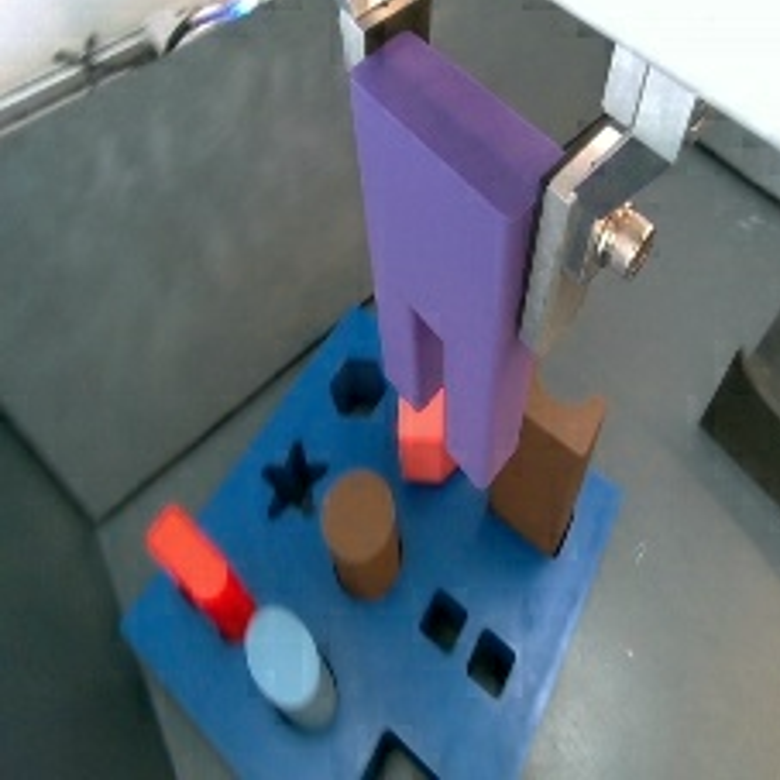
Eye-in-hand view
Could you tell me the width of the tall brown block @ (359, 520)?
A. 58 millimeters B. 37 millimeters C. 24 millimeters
B
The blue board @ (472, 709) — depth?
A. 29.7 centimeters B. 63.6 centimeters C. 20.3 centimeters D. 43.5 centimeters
A
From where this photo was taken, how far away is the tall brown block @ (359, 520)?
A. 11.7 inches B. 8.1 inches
A
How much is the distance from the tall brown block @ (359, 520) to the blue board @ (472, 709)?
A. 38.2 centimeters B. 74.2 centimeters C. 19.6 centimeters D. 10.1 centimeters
D
